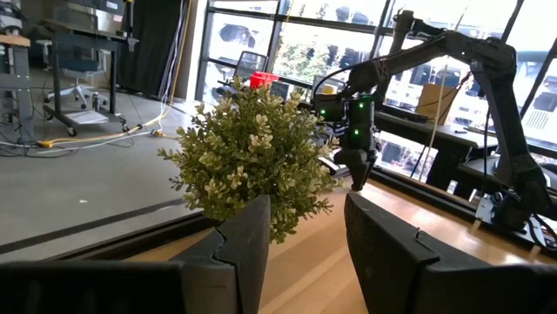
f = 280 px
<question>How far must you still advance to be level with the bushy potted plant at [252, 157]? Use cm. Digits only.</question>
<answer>15.5</answer>
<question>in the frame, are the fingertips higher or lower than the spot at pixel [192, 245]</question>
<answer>higher</answer>
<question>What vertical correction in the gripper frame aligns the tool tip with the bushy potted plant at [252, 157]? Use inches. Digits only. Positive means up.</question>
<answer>-1.3</answer>
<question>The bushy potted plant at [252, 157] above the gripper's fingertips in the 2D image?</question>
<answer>yes</answer>
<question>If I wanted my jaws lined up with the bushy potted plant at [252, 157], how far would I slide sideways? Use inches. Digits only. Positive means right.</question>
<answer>-1.5</answer>
